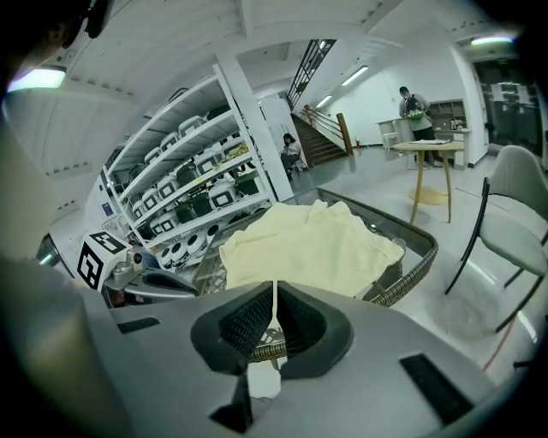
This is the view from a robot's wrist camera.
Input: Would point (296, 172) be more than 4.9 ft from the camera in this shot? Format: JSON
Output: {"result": true}
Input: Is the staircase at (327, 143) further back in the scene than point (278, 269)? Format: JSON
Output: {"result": true}
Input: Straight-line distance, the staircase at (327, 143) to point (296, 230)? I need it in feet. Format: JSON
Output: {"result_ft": 15.5}
